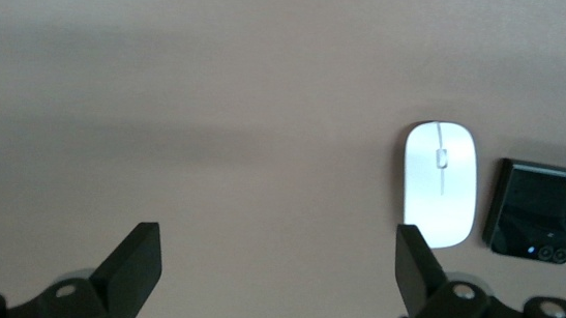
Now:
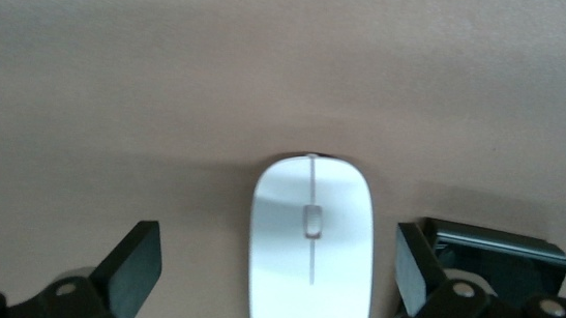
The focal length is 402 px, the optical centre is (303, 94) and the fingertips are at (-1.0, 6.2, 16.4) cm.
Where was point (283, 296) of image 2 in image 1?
[425, 203]
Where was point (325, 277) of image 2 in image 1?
[449, 191]
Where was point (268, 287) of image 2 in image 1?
[416, 198]
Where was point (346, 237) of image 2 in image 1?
[461, 167]
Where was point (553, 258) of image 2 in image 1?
out of view
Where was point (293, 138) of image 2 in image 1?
[424, 112]
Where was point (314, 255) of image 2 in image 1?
[443, 177]
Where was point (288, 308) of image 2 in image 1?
[428, 210]
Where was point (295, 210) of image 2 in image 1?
[430, 153]
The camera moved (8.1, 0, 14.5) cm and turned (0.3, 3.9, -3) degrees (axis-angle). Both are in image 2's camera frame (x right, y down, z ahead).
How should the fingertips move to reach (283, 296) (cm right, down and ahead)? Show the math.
In image 1: (425, 203)
Lens distortion: small
Without the rotation = (425, 203) rotated by (-0.3, -3.9, 3) degrees = (390, 209)
Shift in x = 390 − 283 = 107 px
Pixels from centre = 390 − 303 = 87 px
Depth = (focal length × move right − pixels from centre × move ahead) ÷ shift = (402 × 8.1 − 87 × 14.5) ÷ 107 = (3256.2 − 1261.5) ÷ 107 = 1994.7 ÷ 107 = 18.6 cm
Right of the camera = (x − centre x) × depth ÷ focal length = (283 − 303) × 18.6 ÷ 402 = -0.9 cm
Down from the camera = (y − centre y) × depth ÷ focal length = (296 − 94) × 18.6 ÷ 402 = 9.3 cm
From the fingertips = (right, down, depth) − fingertips = (-0.9, 9.3, 18.6) − (-1.0, 6.2, 16.4) = (0.1, 3.1, 2.2) cm
Is that point where the fingertips would close? no
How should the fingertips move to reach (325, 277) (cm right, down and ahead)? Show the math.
In image 1: (449, 191)
Lens distortion: small
Without the rotation = (449, 191) rotated by (-0.3, -3.9, 3) degrees = (414, 198)
Shift in x = 414 − 325 = 89 px
Pixels from centre = 414 − 303 = 111 px
Depth = (focal length × move right − pixels from centre × move ahead) ÷ shift = (402 × 8.1 − 111 × 14.5) ÷ 89 = (3256.2 − 1609.5) ÷ 89 = 1646.7 ÷ 89 = 18.5 cm
Right of the camera = (x − centre x) × depth ÷ focal length = (325 − 303) × 18.5 ÷ 402 = 1.0 cm
Down from the camera = (y − centre y) × depth ÷ focal length = (277 − 94) × 18.5 ÷ 402 = 8.4 cm
From the fingertips = (right, down, depth) − fingertips = (1.0, 8.4, 18.5) − (-1.0, 6.2, 16.4) = (2.0, 2.2, 2.1) cm
Is that point where the fingertips would close? no
